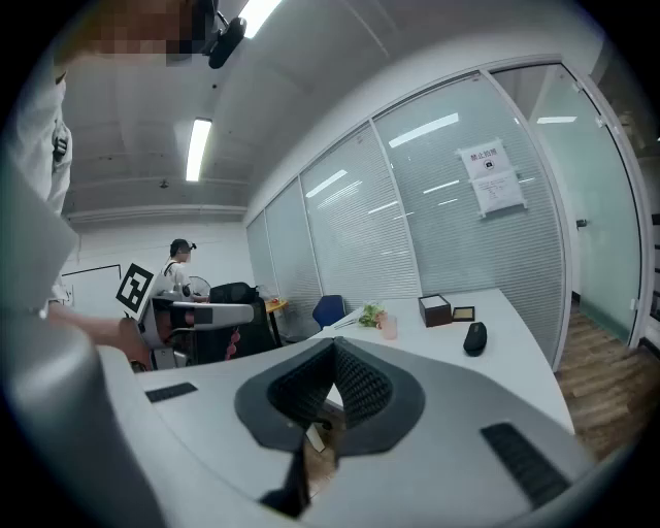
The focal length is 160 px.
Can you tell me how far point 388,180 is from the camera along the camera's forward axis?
1.148m

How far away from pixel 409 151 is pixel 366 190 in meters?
0.482

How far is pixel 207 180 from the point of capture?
2.346m

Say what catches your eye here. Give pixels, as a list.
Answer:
- posted notice (493, 177)

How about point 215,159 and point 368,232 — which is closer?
point 368,232

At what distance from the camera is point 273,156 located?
2.210m

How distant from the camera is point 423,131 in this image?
88.7 cm

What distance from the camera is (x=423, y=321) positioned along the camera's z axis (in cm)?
70.8

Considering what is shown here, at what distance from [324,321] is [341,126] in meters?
2.067

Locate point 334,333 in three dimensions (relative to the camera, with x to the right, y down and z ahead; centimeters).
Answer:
(0.7, 40.4, 83.7)

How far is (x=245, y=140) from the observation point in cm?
215.4

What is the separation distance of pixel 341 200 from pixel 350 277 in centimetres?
76.7

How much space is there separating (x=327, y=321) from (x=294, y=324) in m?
1.049

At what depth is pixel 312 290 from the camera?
6.343 ft

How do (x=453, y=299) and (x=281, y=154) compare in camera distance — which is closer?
(x=453, y=299)

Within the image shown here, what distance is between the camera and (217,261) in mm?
2869

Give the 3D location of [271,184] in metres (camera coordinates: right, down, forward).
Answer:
(-1.006, -1.280, 2.301)

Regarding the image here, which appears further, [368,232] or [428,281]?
[368,232]
